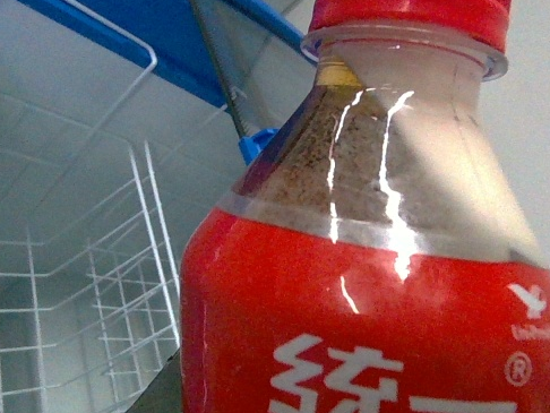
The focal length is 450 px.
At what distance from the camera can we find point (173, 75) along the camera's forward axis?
0.44 meters

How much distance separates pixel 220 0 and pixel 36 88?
18.2cm

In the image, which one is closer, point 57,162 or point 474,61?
point 474,61

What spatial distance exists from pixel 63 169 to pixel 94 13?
17.1cm

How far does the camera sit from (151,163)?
0.47 meters

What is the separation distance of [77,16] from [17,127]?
12.1cm

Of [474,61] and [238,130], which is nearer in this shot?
[474,61]

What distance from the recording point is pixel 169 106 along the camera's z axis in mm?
466

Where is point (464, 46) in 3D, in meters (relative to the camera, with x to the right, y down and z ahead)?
(0.029, -0.024, 0.067)

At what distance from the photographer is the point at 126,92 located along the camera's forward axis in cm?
43.0

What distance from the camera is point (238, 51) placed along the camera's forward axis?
38.8cm

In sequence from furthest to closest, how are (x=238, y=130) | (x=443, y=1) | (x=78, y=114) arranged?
(x=78, y=114) → (x=238, y=130) → (x=443, y=1)

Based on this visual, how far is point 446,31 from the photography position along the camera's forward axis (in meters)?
0.06

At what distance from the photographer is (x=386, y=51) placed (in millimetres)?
68

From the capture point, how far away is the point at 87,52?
38.6 centimetres

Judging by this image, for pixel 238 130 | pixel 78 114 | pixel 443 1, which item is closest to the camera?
pixel 443 1

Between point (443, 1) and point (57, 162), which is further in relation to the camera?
point (57, 162)

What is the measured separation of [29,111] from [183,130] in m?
0.15

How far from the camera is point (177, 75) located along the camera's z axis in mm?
444

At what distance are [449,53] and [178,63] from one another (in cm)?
40.7

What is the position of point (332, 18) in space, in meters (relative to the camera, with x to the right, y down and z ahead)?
(0.009, -0.029, 0.070)

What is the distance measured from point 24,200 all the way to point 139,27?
22.3 cm

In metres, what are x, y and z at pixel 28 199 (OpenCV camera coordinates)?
(-0.258, -0.007, 0.478)
